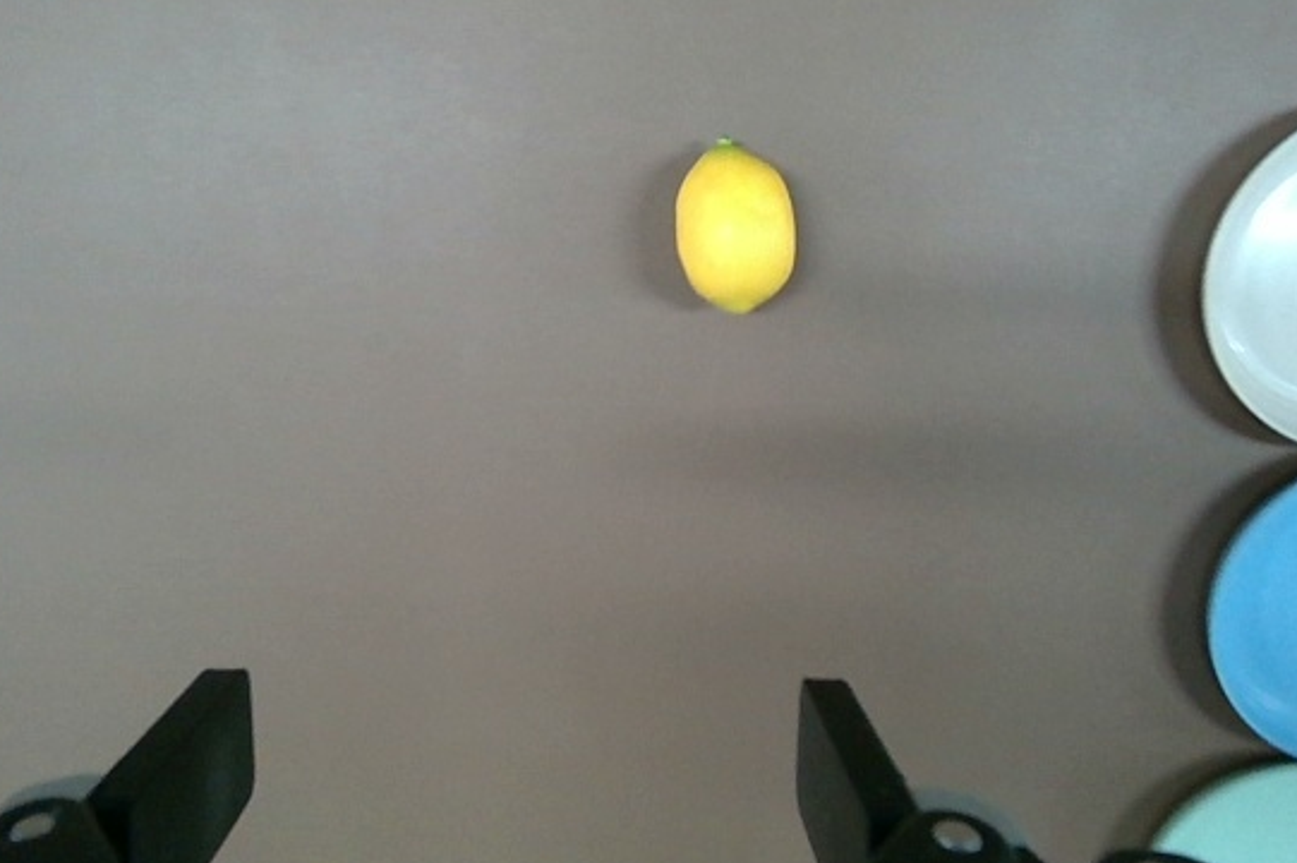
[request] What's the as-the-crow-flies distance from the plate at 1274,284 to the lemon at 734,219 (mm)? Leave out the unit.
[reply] 319
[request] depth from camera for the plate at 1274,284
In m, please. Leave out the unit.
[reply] 0.523
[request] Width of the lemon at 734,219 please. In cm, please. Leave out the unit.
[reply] 6.1
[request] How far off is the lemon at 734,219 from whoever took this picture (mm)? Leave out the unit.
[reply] 479
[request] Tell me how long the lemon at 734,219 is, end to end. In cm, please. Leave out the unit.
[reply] 8.9
